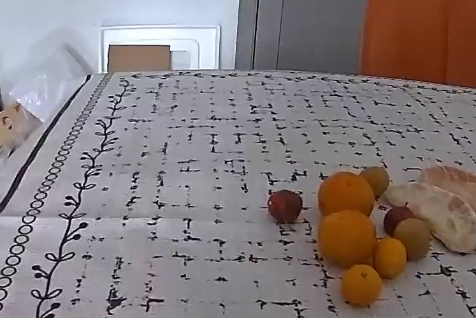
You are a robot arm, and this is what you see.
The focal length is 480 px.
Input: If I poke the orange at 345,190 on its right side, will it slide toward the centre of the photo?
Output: Yes
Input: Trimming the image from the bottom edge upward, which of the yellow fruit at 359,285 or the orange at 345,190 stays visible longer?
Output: The orange
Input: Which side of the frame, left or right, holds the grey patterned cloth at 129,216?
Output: Left
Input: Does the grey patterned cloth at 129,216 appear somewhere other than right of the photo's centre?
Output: Yes
